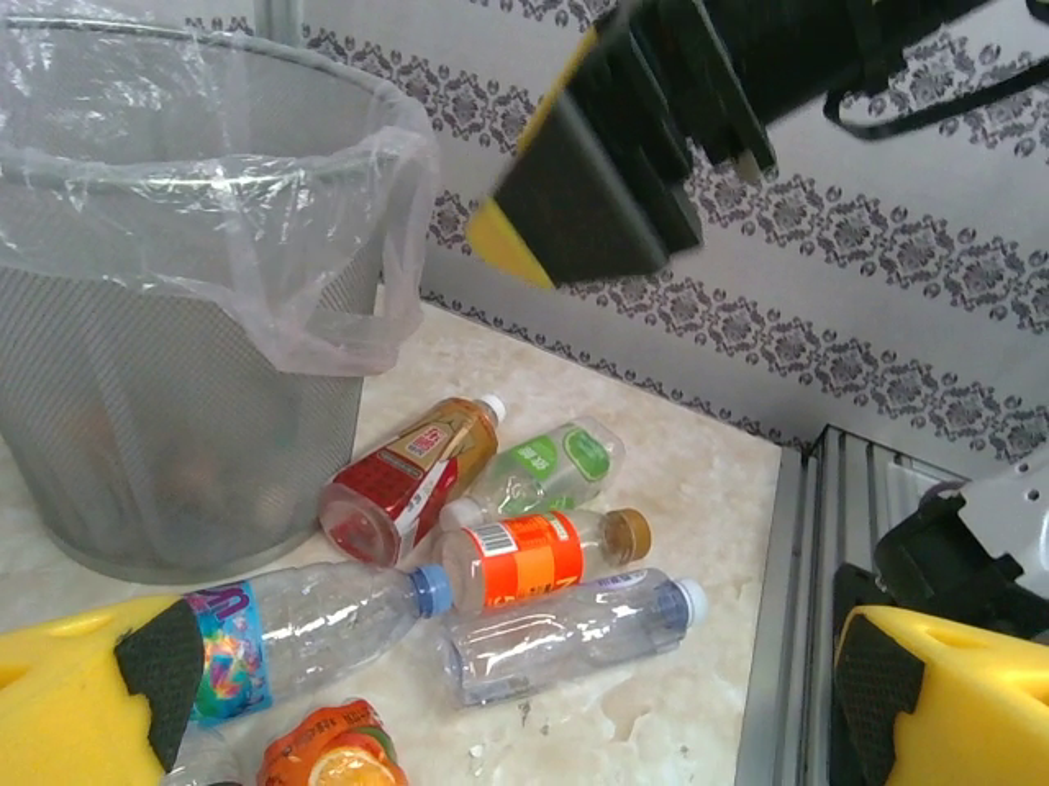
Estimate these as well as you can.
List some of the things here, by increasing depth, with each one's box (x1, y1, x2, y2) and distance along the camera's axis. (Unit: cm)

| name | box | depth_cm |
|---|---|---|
| mesh trash can | [0, 16, 436, 583] | 24.9 |
| orange plastic package | [256, 699, 408, 786] | 29.8 |
| clear plastic bottle | [185, 562, 452, 725] | 33.4 |
| clear plastic bottle | [441, 568, 708, 706] | 38.1 |
| bottle with orange label | [438, 509, 651, 612] | 39.8 |
| bottle with colorful label | [318, 395, 506, 567] | 41.5 |
| bottle with green label | [441, 416, 624, 531] | 49.2 |

